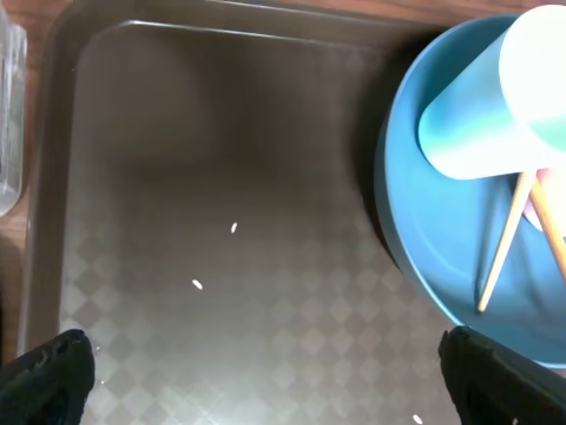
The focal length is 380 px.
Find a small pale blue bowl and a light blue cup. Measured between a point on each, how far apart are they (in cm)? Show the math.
Small pale blue bowl: at (443, 213), depth ≈ 24.9 cm
Light blue cup: at (535, 110), depth ≈ 21.3 cm
Offset across the image ≈ 6.8 cm
Depth offset = 24.9 - 21.3 = 3.6 cm
Distance = sqrt(offset across the image^2 + depth offset^2) = sqrt(6.8^2 + 3.6^2) = 7.7 cm
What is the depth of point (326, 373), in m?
0.221
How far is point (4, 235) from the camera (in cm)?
19.9
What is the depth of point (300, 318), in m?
0.222
